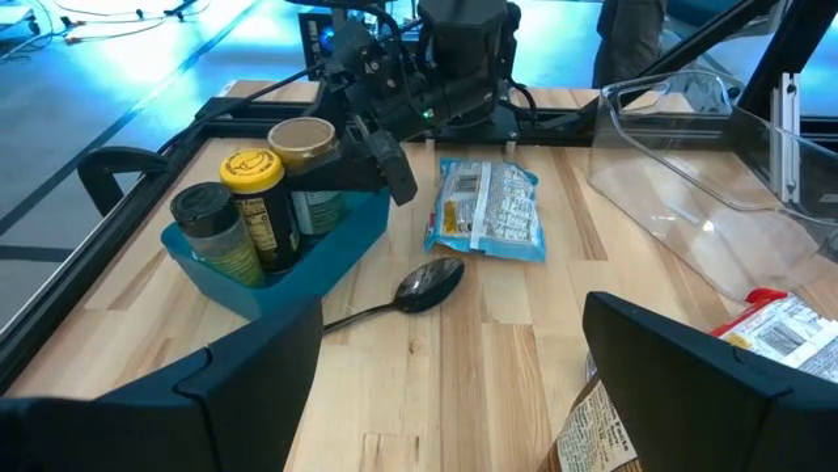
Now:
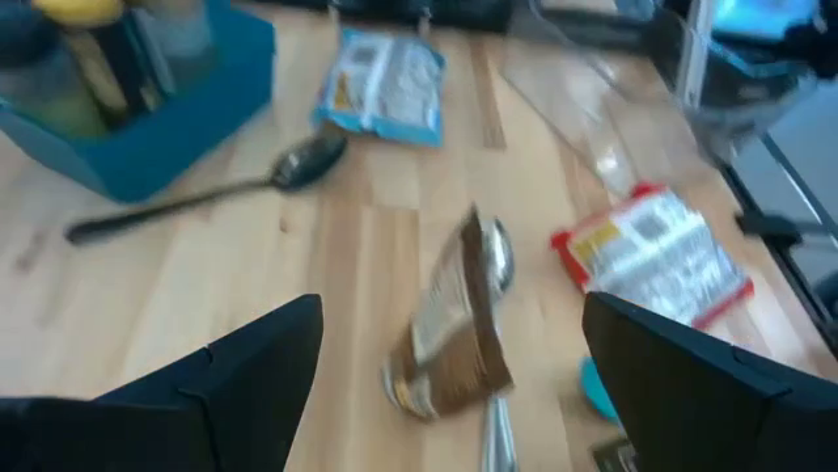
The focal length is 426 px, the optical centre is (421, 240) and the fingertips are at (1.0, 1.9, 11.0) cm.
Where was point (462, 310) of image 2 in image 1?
[623, 448]
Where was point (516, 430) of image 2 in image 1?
out of view
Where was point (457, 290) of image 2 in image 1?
[609, 422]
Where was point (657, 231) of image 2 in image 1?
[792, 343]
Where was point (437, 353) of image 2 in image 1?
out of view
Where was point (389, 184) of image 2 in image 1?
[501, 300]
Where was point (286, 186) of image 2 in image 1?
[410, 309]
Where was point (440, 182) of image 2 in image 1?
[550, 296]
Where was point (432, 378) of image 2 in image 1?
out of view
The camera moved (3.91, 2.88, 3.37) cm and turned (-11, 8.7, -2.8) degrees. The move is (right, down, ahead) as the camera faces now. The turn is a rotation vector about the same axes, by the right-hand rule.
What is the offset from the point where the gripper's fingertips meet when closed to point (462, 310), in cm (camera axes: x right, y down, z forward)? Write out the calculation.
In image 1: (623, 448)
Lens distortion: small
Without the rotation = (623, 448) rotated by (11, -8.7, 2.8) degrees = (531, 353)
Disparity in x = 531 - 462 = 69 px
Pixels from centre = 531 - 421 = 110 px
Depth = (focal length * move right - pixels from centre * move ahead) / disparity = (426 * 3.91 - 110 * 3.37) / 69 = (1665.66 - 370.7) / 69 = 1294.96 / 69 = 18.8 cm
Right of the camera = (x - centre x) * depth / focal length = (462 - 421) * 18.8 / 426 = 1.8 cm
Down from the camera = (y - centre y) * depth / focal length = (310 - 240) * 18.8 / 426 = 3.1 cm
From the fingertips = (right, down, depth) - fingertips = (1.8, 3.1, 18.8) - (1.0, 1.9, 11.0) = (0.8, 1.2, 7.8) cm
If I closed now, would that point be between the fingertips? no
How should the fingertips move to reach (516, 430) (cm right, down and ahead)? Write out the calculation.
In image 1: out of view, so can't triangulate
Depth by eye ≈ 25.6 cm
Right of the camera = (x - centre x) * depth / focal length = (516 - 421) * 25.6 / 426 = 5.7 cm
Down from the camera = (y - centre y) * depth / focal length = (430 - 240) * 25.6 / 426 = 11.4 cm
From the fingertips = (right, down, depth) - fingertips = (5.7, 11.4, 25.6) - (1.0, 1.9, 11.0) = (4.7, 9.5, 14.6) cm
If I closed now, would that point be between the fingertips? no
